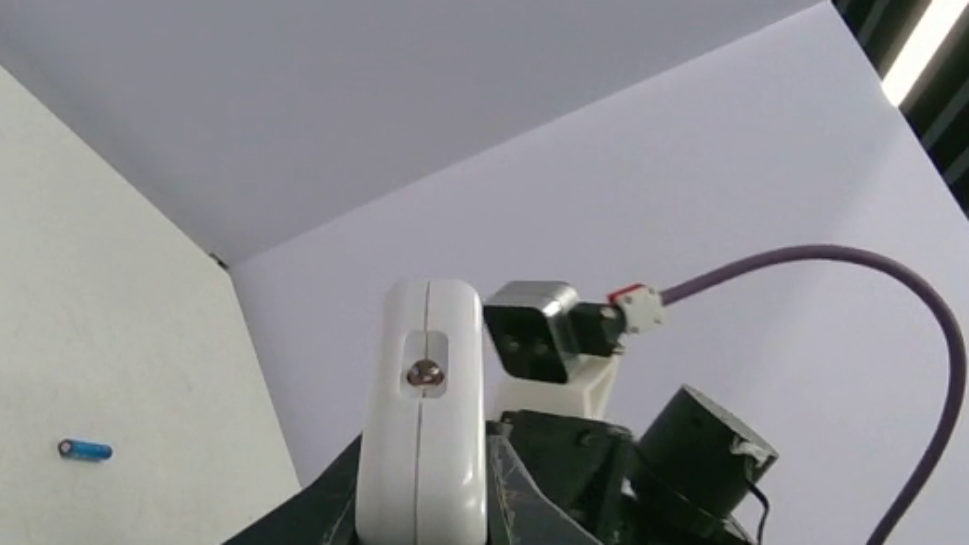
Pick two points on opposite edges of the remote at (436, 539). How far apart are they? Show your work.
Physical size: about 1.5 cm
Edge pixels: (359, 539), (486, 539)
Apparent size = 486 - 359 = 127 px
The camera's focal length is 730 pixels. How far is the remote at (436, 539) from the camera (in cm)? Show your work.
Depth = focal length * physical size / apparent size = 730 * 1.5 / 127 = 8.6 cm
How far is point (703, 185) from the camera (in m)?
0.953
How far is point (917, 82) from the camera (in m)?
2.472
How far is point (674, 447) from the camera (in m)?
0.340
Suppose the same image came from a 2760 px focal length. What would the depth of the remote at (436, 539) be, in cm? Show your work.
Depth = focal length * physical size / apparent size = 2760 * 1.5 / 127 = 32.6 cm
